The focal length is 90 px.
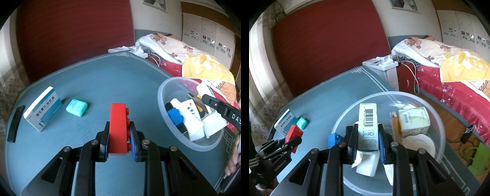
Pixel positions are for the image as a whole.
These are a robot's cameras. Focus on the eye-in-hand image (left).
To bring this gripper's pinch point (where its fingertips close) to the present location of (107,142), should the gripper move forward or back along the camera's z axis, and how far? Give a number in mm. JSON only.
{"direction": "back", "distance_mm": 51}

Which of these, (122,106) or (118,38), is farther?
(118,38)

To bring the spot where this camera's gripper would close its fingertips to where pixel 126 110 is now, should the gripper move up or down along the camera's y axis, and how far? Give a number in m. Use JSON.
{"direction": "up", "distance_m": 0.024}

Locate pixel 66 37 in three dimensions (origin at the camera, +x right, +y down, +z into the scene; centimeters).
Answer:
(-62.0, -75.8, 77.4)

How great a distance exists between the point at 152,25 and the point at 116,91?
2.30 m

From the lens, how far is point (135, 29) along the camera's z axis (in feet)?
4.42

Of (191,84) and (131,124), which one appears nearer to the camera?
(131,124)

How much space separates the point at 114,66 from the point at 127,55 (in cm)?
15.3

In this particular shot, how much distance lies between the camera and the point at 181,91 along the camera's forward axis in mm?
241

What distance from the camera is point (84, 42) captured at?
946 millimetres

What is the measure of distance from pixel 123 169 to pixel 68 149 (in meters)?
0.11

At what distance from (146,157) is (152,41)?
5.291 feet

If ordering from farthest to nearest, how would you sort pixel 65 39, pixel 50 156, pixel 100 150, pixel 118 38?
pixel 118 38 > pixel 65 39 > pixel 50 156 > pixel 100 150

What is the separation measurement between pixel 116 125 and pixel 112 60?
40.7 centimetres

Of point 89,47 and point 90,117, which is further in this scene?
point 89,47

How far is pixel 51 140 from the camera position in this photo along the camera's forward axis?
161 millimetres

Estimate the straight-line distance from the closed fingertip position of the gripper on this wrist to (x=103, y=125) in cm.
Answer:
6.9

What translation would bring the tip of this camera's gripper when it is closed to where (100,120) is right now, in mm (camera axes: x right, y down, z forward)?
(-40, 8, 67)

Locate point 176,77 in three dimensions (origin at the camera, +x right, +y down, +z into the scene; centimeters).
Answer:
(17.7, -7.2, 23.6)

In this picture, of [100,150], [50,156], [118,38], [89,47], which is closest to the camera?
[100,150]

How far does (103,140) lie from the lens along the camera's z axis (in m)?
0.08

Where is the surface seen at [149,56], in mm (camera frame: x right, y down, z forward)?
(358, -525, 957)

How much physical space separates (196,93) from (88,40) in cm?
123.7

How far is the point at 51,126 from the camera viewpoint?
186 millimetres

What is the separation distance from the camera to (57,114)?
0.695ft

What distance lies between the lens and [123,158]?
142 mm

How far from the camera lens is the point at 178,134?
12.8cm
